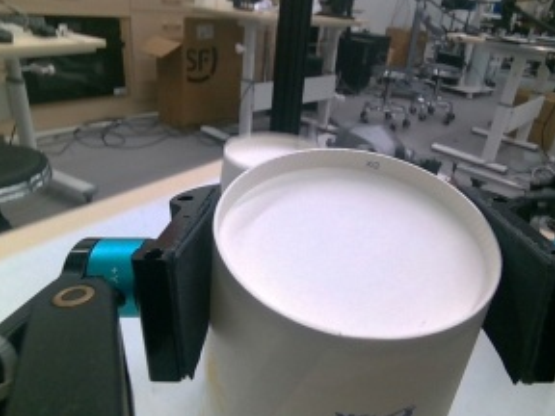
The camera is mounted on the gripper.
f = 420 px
Say whether the cup at (345, 366) is located less than 0.03 meters from the camera that shot this. Answer yes or no.

no

In this picture, how far from the camera is the spot at (220, 8)?

It's roughly 2.23 meters from the lens.

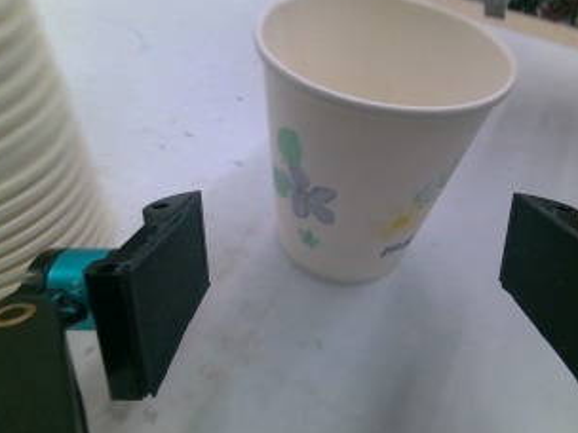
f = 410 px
Say whether the spot at (122, 266) is located less than 0.03 meters from the camera that shot this. Answer yes or no.

no

In this picture, how far from the camera is the flowered paper cup at (381, 145)?

It's roughly 0.10 meters from the lens.

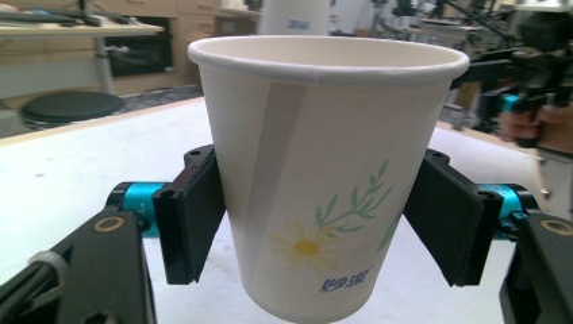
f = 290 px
Say whether the cup at (318, 176) is located less than 0.03 meters from the camera that shot this. Answer yes or no.

no

In this picture, how far from the camera is the spot at (175, 92)?

It's roughly 2.65 meters from the lens.

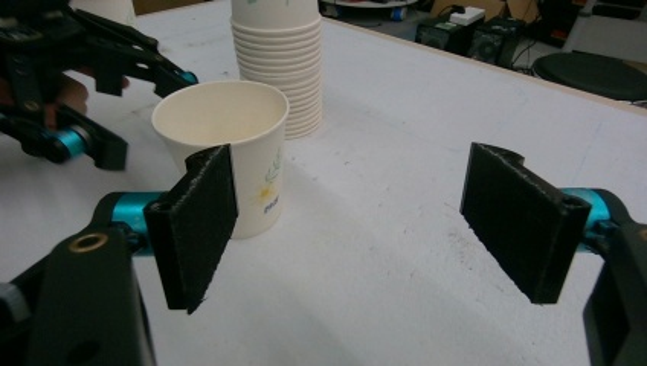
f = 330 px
Say whether the spot at (310, 139) is located less than 0.1 meters from the camera that shot this. Answer yes or no.

no

In this picture, how far from the camera is the spot at (234, 206)?

It's roughly 0.11 meters from the lens.

